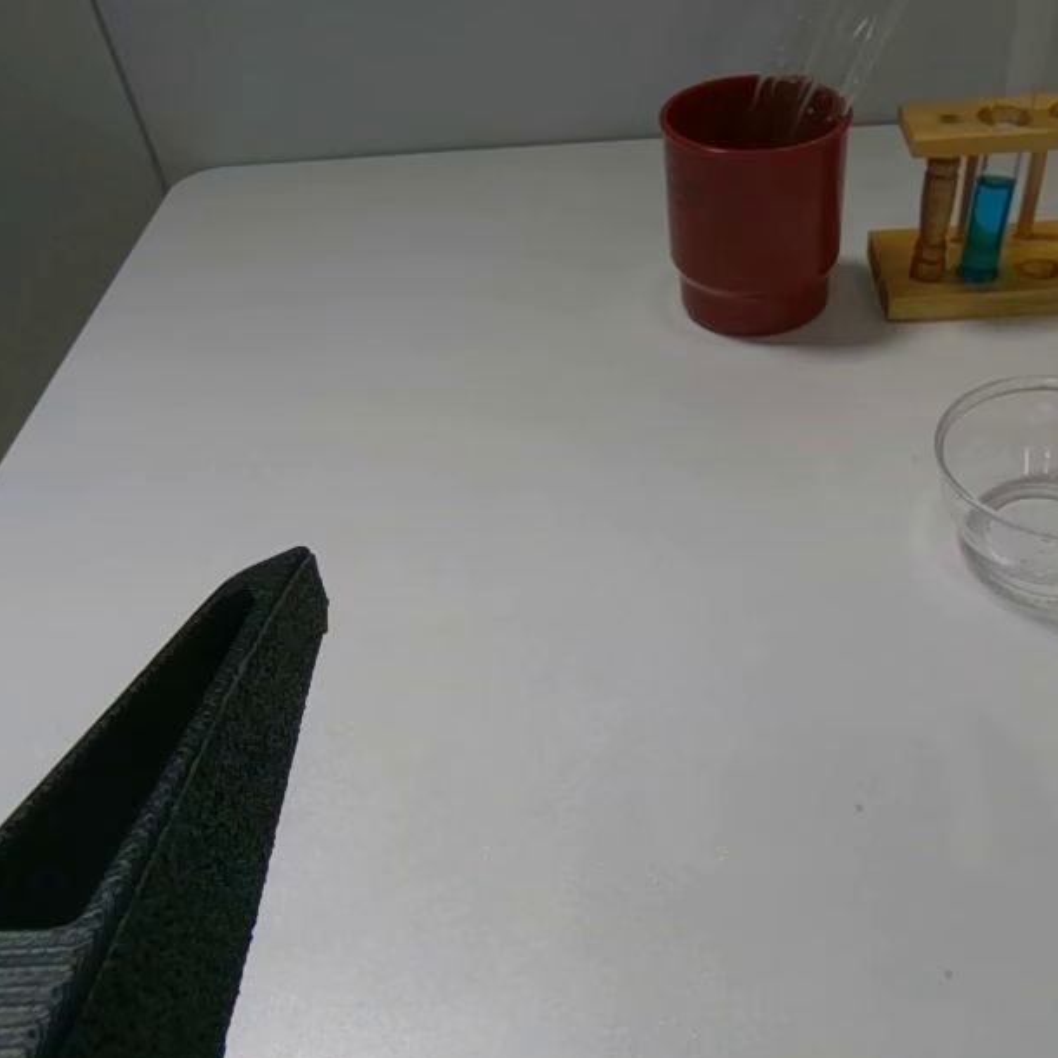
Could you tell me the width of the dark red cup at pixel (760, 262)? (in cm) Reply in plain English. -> In reality, the dark red cup at pixel (760, 262) is 7.3 centimetres wide.
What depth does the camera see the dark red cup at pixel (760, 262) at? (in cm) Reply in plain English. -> The dark red cup at pixel (760, 262) is at a depth of 48.5 centimetres.
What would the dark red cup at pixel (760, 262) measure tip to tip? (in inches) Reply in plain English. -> Taking its longest dimension, the dark red cup at pixel (760, 262) measures about 4.5 inches.
